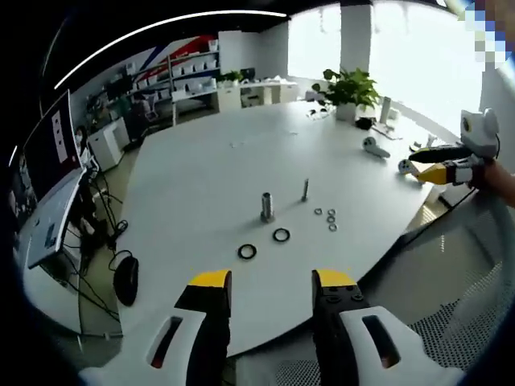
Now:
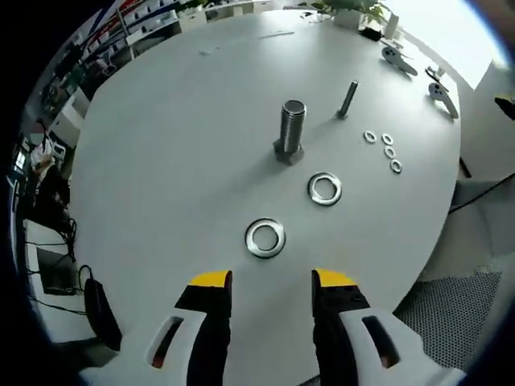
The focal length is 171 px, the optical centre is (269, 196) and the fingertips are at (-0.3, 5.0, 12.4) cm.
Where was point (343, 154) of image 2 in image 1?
[298, 220]
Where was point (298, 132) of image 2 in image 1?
[269, 208]
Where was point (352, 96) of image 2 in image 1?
[306, 188]
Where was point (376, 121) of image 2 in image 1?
[328, 201]
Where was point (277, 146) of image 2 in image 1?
[261, 214]
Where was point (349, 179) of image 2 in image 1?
[299, 232]
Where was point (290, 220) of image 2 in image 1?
[261, 246]
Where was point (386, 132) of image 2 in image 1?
[333, 207]
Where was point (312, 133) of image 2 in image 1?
[282, 209]
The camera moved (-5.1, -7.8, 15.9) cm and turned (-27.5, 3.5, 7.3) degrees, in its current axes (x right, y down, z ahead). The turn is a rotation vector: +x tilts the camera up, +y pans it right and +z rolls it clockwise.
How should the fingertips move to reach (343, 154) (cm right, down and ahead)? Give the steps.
Match in image 1: (298, 220)
Lens distortion: too large to triangulate
Depth: about 17.9 cm
Right of the camera: about 8.4 cm
Down from the camera: about -4.8 cm
From the fingertips = (right, down, depth) - fingertips = (8.4, -4.8, 17.9) - (-0.3, 5.0, 12.4) = (8.7, -9.8, 5.5) cm
Would the fingertips close on that exact spot? no
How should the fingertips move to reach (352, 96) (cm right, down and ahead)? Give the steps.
Match in image 1: (306, 188)
Lens distortion: too large to triangulate
Depth: about 15.8 cm
Right of the camera: about 9.6 cm
Down from the camera: about -11.6 cm
From the fingertips = (right, down, depth) - fingertips = (9.6, -11.6, 15.8) - (-0.3, 5.0, 12.4) = (9.9, -16.6, 3.4) cm
Would the fingertips close on that exact spot? no
